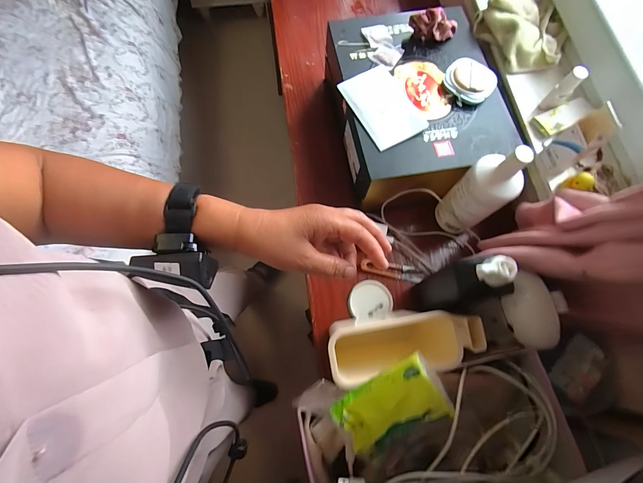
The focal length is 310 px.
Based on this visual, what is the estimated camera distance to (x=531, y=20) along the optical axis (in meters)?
0.512

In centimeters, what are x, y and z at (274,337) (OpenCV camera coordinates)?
(-18.3, 37.4, 120.8)

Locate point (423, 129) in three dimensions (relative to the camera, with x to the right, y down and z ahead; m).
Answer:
(0.153, -0.167, 0.466)

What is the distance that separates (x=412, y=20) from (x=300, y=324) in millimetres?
1017

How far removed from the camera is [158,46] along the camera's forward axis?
1092mm

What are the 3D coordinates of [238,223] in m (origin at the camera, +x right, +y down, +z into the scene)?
(-0.075, -0.016, 0.281)

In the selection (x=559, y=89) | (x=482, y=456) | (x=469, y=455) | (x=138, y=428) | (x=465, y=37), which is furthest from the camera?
(x=465, y=37)

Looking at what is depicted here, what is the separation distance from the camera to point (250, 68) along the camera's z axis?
1700 millimetres

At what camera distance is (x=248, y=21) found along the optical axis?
1.584 m

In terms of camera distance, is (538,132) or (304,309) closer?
(538,132)

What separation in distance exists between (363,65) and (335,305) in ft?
1.283

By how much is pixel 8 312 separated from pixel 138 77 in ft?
3.580

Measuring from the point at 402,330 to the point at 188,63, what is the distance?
1.818 metres

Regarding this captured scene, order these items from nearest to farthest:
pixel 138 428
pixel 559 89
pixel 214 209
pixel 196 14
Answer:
pixel 138 428
pixel 214 209
pixel 559 89
pixel 196 14

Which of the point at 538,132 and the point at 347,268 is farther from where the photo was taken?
the point at 538,132

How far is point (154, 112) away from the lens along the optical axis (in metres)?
0.994

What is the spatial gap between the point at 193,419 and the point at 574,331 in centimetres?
46.8

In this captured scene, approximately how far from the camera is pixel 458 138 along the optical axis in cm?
46.5

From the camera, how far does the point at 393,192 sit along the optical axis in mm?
513

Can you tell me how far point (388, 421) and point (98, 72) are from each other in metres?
1.208

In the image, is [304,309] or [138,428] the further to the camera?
[304,309]

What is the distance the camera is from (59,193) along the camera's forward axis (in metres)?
0.258

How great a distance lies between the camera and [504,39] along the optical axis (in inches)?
19.86
